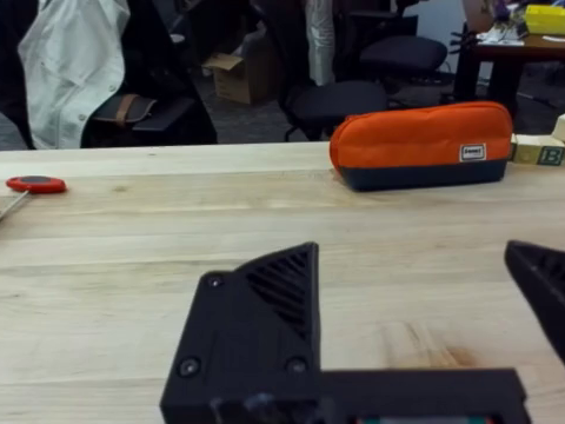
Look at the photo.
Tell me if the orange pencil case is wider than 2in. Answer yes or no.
yes

